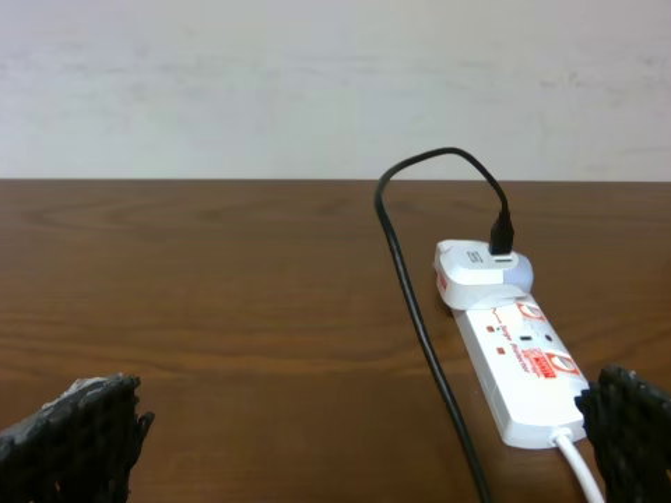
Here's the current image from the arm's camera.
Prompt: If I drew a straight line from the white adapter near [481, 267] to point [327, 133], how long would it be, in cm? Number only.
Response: 32.6

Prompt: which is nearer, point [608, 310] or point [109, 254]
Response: point [608, 310]

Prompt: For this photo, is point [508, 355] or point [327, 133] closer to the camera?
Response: point [508, 355]

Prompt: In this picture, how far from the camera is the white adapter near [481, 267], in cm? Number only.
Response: 33.6

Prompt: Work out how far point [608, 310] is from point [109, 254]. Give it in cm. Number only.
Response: 46.6

